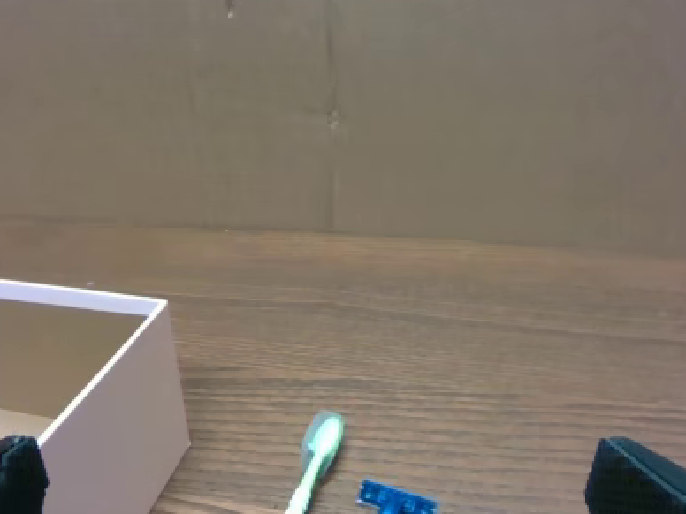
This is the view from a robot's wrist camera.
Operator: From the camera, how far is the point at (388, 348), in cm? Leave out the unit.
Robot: 45
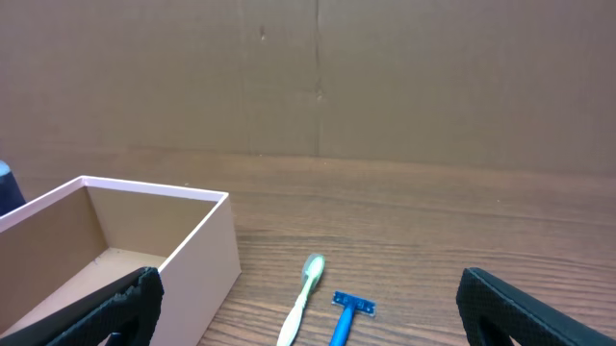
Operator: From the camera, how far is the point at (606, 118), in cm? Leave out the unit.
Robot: 52
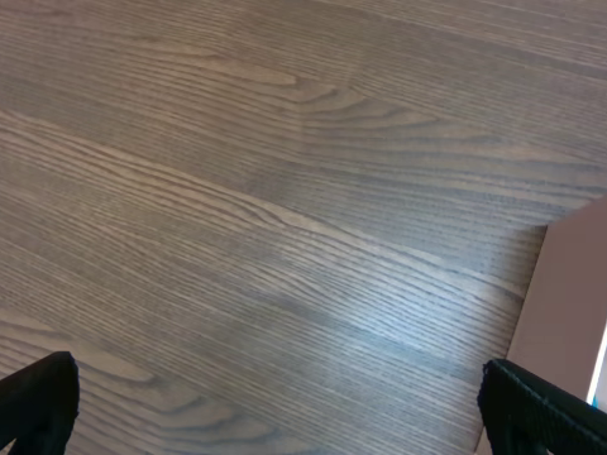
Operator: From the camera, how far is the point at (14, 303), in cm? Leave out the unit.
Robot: 33
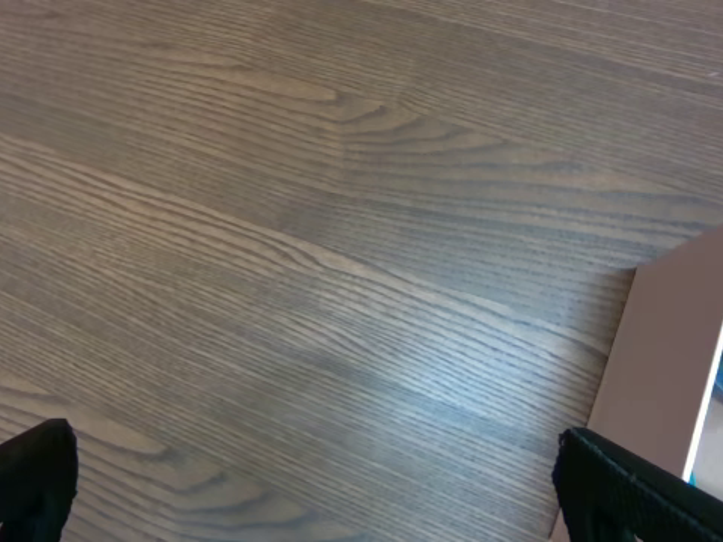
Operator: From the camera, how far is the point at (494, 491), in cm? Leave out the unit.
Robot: 30
